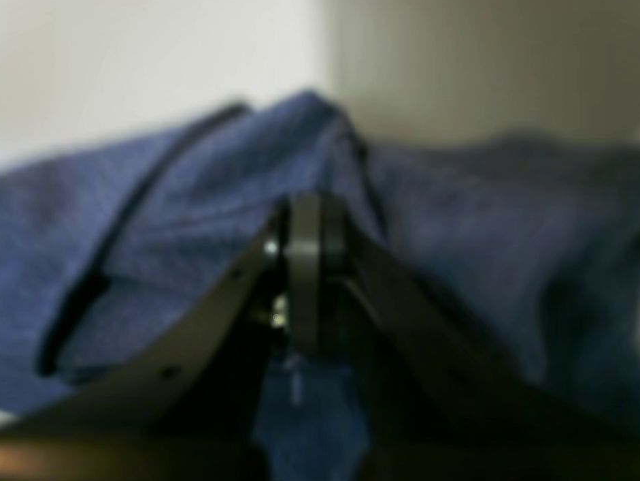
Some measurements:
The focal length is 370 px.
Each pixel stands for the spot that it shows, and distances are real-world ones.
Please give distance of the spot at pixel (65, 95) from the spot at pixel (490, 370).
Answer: Roughly 219 millimetres in a straight line.
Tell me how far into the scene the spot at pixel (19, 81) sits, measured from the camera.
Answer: 194 millimetres or so.
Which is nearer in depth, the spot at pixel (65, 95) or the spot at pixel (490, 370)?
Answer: Going with the spot at pixel (490, 370).
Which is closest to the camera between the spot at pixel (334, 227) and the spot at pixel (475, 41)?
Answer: Should be the spot at pixel (334, 227).
